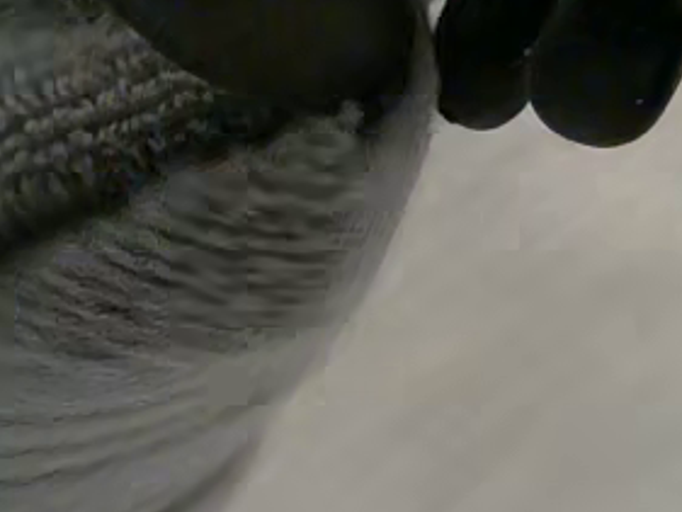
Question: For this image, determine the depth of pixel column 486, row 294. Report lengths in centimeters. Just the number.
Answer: 57.3

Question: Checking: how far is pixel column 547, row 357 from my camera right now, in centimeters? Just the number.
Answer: 56.1

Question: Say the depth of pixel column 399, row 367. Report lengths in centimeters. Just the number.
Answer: 57.1

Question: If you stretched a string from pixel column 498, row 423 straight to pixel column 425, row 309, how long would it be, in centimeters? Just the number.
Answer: 8.0

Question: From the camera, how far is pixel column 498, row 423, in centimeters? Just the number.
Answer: 55.7

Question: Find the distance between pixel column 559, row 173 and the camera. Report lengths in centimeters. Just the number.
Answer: 58.1

